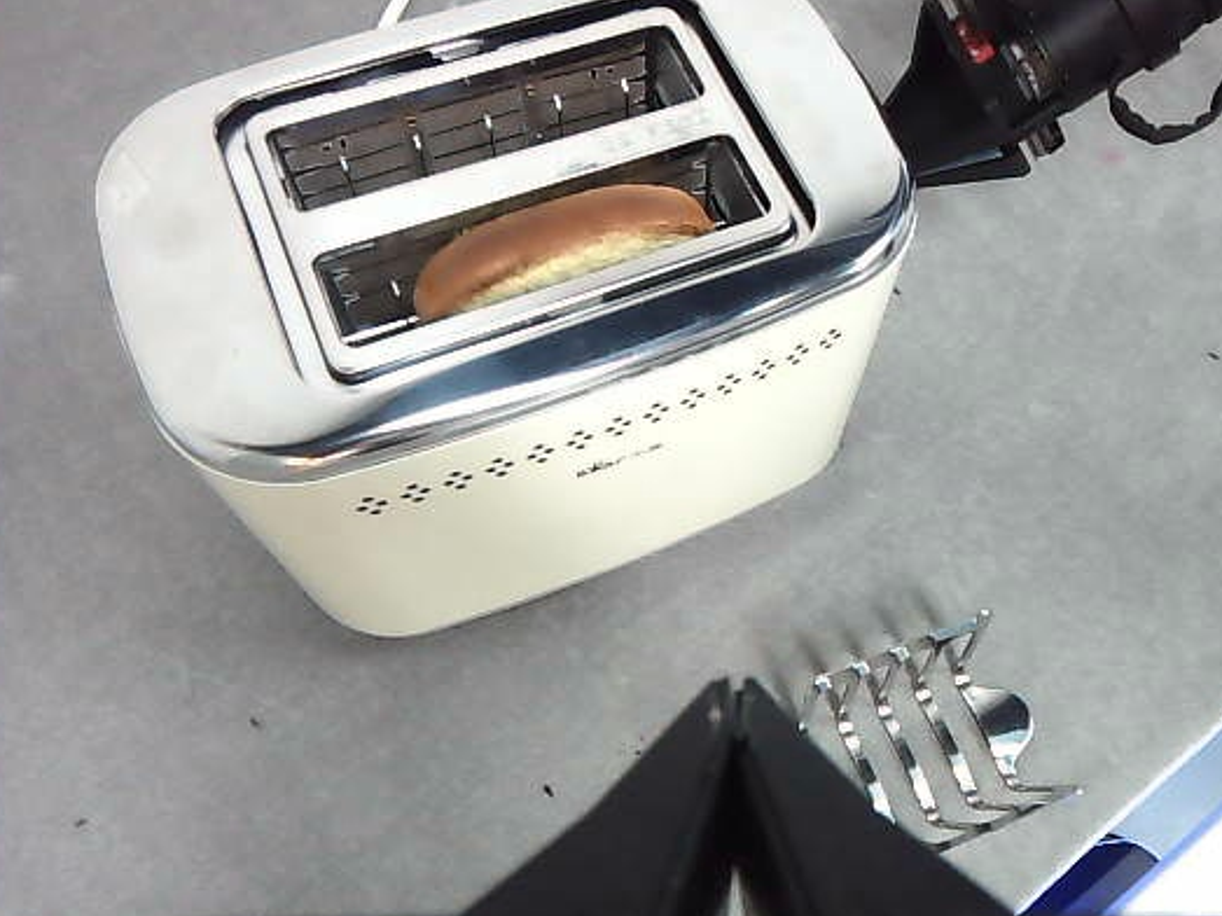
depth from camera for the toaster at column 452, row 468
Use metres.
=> about 0.32 m
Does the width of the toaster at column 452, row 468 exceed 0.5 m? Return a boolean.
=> false
